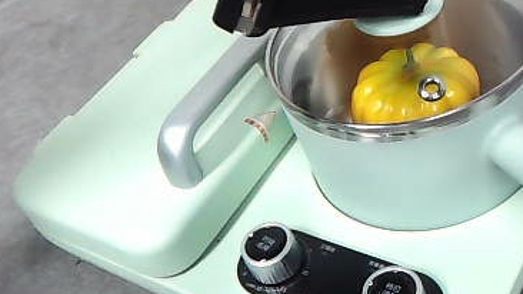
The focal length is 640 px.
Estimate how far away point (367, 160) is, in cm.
34.6
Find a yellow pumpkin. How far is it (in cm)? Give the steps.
Location: (416, 82)
Edges: (352, 95), (473, 68)
Size in the image = sqrt((473 - 352)^2 + (95 - 68)^2) = 124 px
Actual size ≈ 7.4 cm
Depth = focal length * actual size / size in the image = 640 * 7.4 / 124 = 38.2 cm
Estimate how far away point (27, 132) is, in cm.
65.5
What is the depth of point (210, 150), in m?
0.41
